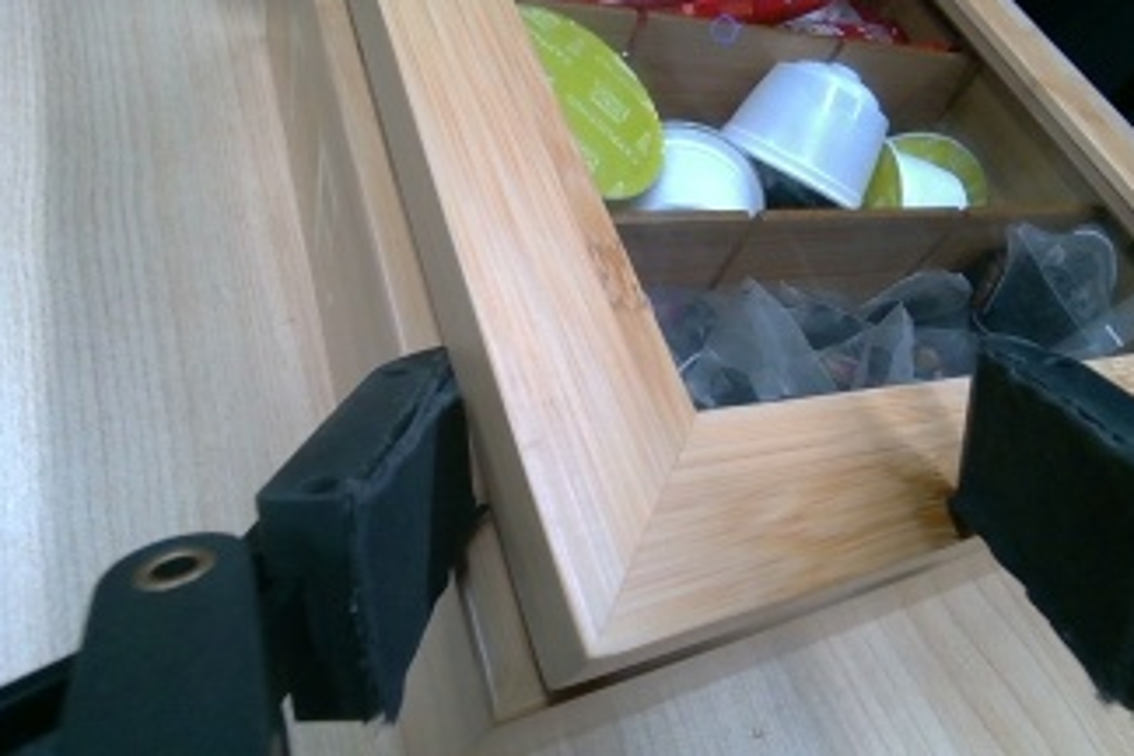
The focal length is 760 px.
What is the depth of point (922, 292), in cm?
21.3
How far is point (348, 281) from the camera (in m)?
0.155
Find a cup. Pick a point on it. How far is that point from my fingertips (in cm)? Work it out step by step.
Where the fingertips would meet: pixel (709, 380), depth ≈ 11.2 cm
Cup: pixel (806, 124), depth ≈ 20.7 cm
Ahead = object depth − fingertip depth = 20.7 − 11.2 = 9.5 cm
Right of the fingertips ≈ 3.4 cm
Down from the fingertips ≈ -6.4 cm
Distance = √(ahead² + right² + down²) = √(9.5² + 3.4² + (-6.4)²) = 11.9 cm
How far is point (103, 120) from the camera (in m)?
0.205
